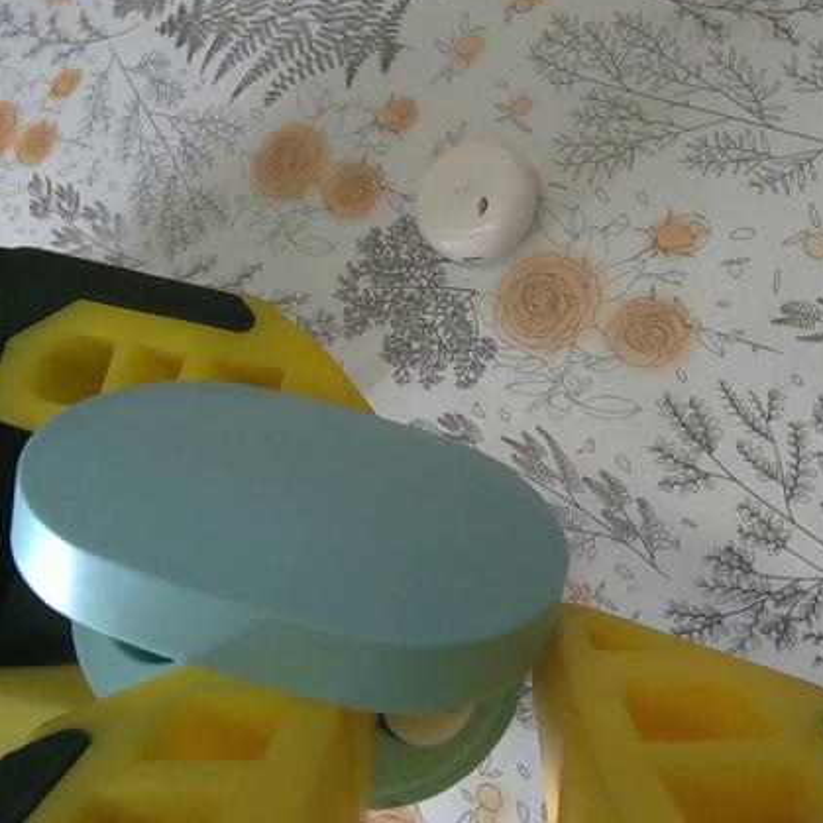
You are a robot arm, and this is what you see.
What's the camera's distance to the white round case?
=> Estimated at 29.6 centimeters.
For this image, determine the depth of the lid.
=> Depth: 7.3 centimeters.
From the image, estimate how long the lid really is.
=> It's about 5.4 centimeters long.
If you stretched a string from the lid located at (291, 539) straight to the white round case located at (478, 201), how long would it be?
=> Close to 23.7 centimeters.
